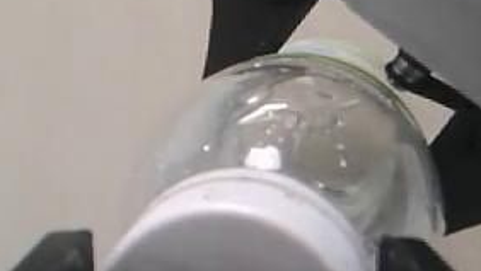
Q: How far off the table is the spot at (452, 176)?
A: ~11.2 cm
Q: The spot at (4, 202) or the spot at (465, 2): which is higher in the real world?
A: the spot at (465, 2)
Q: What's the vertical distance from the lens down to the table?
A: ~32.7 cm
